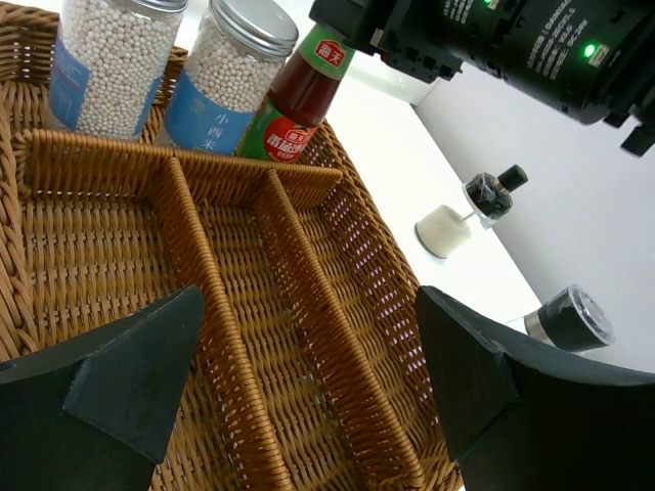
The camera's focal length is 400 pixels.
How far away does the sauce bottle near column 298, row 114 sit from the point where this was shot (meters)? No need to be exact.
0.32 m
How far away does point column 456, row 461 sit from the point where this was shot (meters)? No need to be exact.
0.10 m
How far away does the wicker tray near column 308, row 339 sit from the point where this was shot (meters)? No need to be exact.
0.31 m
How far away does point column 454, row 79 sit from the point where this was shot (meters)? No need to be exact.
0.82 m
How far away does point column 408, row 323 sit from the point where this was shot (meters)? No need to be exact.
0.35 m
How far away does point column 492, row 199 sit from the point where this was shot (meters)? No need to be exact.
0.46 m
